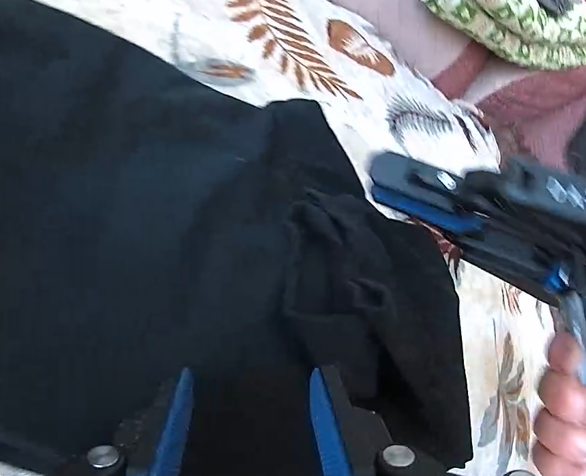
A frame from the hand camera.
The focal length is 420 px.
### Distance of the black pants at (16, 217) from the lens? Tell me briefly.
0.111 m from the camera.

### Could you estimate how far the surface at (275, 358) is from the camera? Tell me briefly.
0.168 m or so.

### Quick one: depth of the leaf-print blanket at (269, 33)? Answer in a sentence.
Its depth is about 0.337 m.

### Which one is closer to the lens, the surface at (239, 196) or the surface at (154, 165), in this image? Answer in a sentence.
That would be the surface at (154, 165).

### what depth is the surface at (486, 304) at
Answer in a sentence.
The surface at (486, 304) sits about 0.373 m away.

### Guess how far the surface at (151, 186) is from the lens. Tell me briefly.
About 0.157 m.

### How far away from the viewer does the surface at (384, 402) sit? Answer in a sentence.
It's roughly 0.193 m from the lens.

